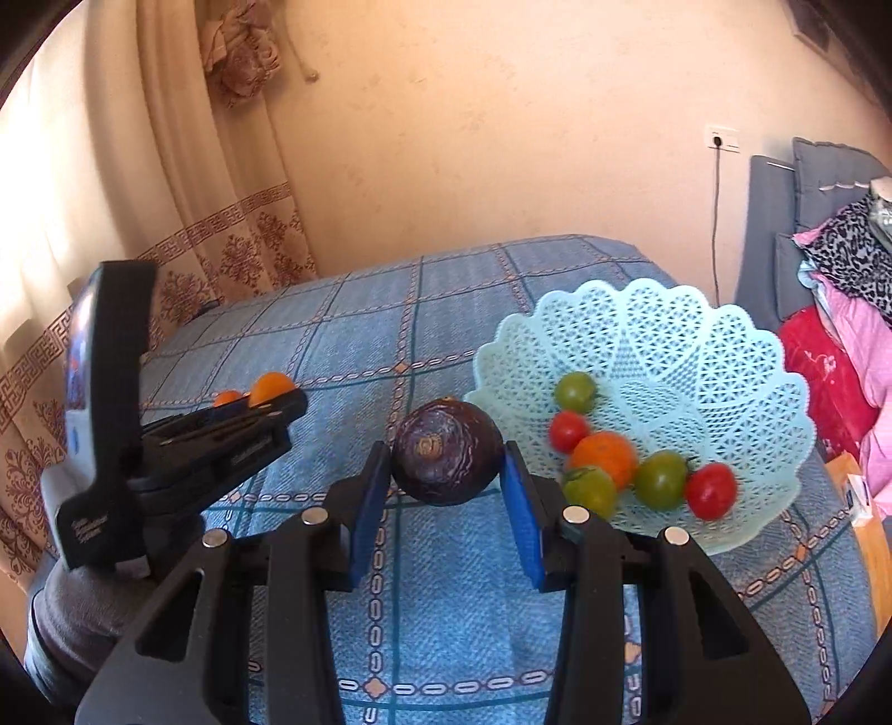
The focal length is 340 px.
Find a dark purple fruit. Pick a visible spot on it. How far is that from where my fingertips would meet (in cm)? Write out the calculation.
Where the fingertips would meet: at (445, 460), depth ≈ 12.9 cm
Dark purple fruit: at (447, 452), depth ≈ 10.8 cm
Ahead = object depth − fingertip depth = 10.8 − 12.9 = -2.1 cm
Right of the fingertips ≈ 0.1 cm
Down from the fingertips ≈ -0.9 cm
Straight-line distance = √(ahead² + right² + down²) = √((-2.1)² + 0.1² + (-0.9)²) = 2.3 cm
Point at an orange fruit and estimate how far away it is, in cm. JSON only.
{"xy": [605, 449], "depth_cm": 15.9}
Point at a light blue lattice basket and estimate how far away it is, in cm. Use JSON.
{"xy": [689, 378], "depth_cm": 20.6}
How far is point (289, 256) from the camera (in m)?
1.033
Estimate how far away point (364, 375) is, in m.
0.312
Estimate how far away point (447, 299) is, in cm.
38.9
